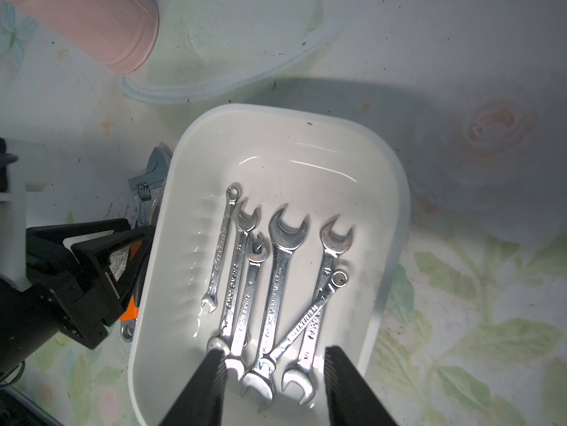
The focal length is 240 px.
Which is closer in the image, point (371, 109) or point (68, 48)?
point (371, 109)

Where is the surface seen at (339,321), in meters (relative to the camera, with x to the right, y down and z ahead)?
(0.047, 0.086, 0.205)

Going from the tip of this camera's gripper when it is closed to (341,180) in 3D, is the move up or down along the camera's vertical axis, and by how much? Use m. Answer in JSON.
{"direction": "up", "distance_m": 0.078}

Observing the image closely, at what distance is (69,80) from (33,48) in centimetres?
10.7

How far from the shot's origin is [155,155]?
261mm

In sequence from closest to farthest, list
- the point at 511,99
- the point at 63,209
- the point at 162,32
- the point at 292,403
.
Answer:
the point at 511,99 < the point at 292,403 < the point at 162,32 < the point at 63,209

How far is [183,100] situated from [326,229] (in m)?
0.205

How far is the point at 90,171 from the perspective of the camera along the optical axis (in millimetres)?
301

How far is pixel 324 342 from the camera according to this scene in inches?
8.16

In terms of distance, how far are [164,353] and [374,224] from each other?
211mm

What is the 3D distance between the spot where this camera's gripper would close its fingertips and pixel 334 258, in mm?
125

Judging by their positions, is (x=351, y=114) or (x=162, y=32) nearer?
(x=351, y=114)

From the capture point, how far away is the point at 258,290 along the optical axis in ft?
0.737

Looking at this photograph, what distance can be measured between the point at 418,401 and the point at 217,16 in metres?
0.379

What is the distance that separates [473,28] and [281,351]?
0.936 feet

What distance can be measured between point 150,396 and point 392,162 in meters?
0.244

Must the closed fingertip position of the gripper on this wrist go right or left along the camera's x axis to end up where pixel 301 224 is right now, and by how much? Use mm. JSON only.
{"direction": "right", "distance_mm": 22}

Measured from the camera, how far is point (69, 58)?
32.2 cm

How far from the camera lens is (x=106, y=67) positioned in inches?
11.87

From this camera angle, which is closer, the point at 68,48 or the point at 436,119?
the point at 436,119

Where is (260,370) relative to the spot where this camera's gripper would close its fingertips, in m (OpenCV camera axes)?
(-0.016, 0.085, 0.127)

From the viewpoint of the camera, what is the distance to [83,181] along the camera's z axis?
0.304 metres

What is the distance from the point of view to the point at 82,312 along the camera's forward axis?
16.1 cm

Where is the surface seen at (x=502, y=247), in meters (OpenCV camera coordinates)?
(0.154, 0.023, 0.179)

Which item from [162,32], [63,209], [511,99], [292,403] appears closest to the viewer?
[511,99]

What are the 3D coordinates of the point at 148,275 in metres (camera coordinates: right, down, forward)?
(-0.108, 0.047, 0.182)

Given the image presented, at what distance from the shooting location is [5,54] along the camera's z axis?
36.6cm
